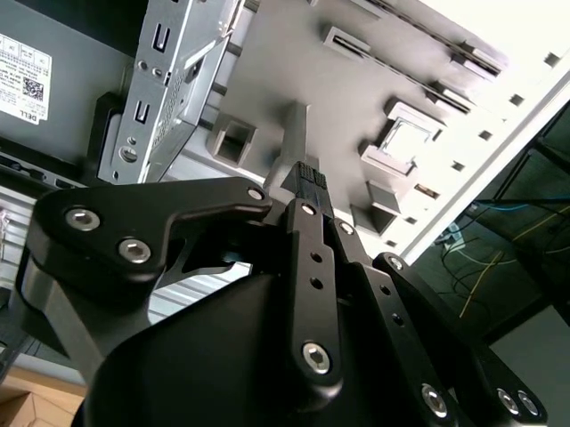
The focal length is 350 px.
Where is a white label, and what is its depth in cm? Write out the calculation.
Position in the image: (24, 67)
Opposite edges: (25, 45), (25, 120)
Span in pixels = 120 − 45 = 75 px
Real span ≈ 4.1 cm
Distance = focal length × real span / span in pixels = 350 × 4.1 / 75 = 19.1 cm
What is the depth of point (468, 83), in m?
0.32
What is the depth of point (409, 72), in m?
0.32
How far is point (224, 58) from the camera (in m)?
0.32
